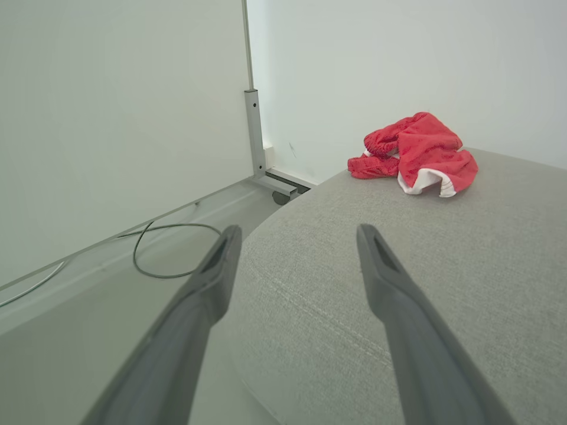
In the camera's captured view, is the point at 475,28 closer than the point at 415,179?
No

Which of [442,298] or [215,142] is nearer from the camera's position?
[442,298]

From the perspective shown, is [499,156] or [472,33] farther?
[472,33]

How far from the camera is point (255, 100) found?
913 millimetres

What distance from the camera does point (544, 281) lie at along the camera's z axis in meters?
0.23

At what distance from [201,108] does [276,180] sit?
1.130ft

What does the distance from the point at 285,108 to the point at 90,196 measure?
630mm

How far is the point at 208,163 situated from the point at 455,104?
67.9cm

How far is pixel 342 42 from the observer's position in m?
0.77

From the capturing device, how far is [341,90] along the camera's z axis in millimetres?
816

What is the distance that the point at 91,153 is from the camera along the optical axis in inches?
25.81

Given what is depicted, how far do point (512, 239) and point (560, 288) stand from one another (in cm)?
6.6

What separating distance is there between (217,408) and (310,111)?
81.3 centimetres

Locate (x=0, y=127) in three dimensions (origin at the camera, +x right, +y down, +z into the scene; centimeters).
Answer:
(-52.6, -15.9, 53.1)

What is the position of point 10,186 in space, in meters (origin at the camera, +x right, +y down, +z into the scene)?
(-0.541, -0.051, 0.566)

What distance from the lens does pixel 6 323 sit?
0.59 meters

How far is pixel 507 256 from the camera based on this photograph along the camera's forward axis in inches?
10.31

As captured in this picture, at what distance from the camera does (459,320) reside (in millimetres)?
223

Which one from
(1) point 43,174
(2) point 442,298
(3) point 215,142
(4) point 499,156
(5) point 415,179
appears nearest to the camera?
(2) point 442,298

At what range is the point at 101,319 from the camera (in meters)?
0.61

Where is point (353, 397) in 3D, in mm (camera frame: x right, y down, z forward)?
(59, 155, 227)

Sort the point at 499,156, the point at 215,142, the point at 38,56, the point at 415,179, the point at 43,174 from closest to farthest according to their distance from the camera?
the point at 415,179 → the point at 499,156 → the point at 38,56 → the point at 43,174 → the point at 215,142
